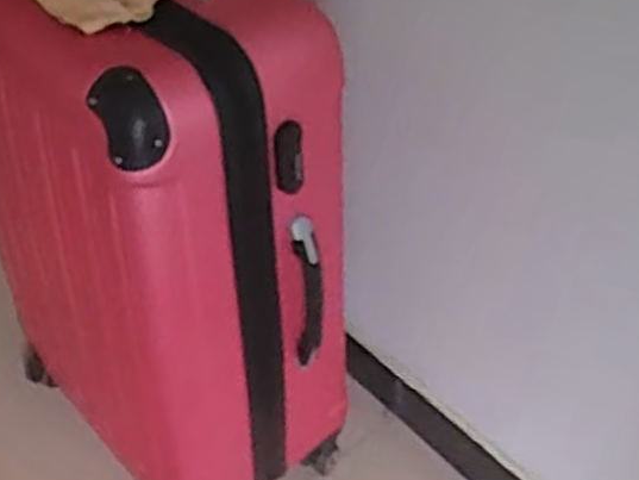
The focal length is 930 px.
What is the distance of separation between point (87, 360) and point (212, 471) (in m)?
0.212

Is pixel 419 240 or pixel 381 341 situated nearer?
pixel 419 240

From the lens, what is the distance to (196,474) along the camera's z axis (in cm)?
103.9

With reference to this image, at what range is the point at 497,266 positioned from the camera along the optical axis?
107.6cm

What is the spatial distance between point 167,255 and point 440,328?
1.569 feet

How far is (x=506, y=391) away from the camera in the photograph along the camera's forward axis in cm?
119.2

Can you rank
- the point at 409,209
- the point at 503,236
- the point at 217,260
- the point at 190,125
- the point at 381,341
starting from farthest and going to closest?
the point at 381,341
the point at 409,209
the point at 503,236
the point at 217,260
the point at 190,125

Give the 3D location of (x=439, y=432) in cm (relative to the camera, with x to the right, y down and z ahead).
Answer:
(16.9, 27.0, 132.4)

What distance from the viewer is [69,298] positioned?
1052 millimetres

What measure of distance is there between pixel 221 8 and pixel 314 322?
0.381 meters

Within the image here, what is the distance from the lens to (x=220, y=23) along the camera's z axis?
34.28 inches

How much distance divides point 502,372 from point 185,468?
16.29 inches

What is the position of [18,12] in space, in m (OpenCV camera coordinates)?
(-0.299, -0.225, 0.903)

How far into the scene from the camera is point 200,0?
0.882m

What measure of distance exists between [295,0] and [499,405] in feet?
1.964

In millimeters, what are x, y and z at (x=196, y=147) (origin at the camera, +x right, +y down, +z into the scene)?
(-112, -85, 839)

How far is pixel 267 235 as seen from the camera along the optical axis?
0.947 meters

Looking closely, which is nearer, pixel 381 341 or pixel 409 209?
pixel 409 209

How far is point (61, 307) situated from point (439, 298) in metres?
0.471

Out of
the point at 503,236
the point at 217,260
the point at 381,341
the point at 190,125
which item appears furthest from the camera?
the point at 381,341

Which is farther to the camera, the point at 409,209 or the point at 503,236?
the point at 409,209

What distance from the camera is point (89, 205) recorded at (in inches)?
34.97

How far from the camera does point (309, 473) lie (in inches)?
53.42
